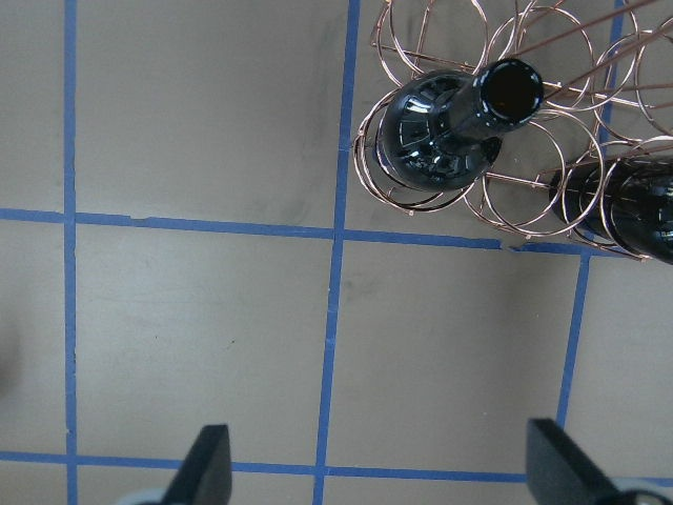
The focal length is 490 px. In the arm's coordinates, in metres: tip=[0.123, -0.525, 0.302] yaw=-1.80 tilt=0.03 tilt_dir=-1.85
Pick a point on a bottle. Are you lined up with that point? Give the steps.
Bottle: at (445, 121)
Going straight down, the gripper lands at: (343, 284)
Gap right in the image ≈ 0.047 m
Gap up in the image ≈ 0.117 m
Image right, in the arm's axes = (cos(yaw), sin(yaw)) = (cos(-1.80), sin(-1.80)) = (-0.227, -0.974)
Image up, in the arm's axes = (-sin(yaw), cos(yaw)) = (0.974, -0.227)
Move = gap right × image right + gap up × image up = 0.047 × (-0.227, -0.974) + 0.117 × (0.974, -0.227) = (0.103, -0.072) m
New position = tip + move = (0.123, -0.525) + (0.103, -0.072) = (0.226, -0.597) m
Distance to move = √(0.103² + (-0.072)²) = 0.126 m
Lined up (within 0.02 m)? 0.126 ≥ 0.02, so no
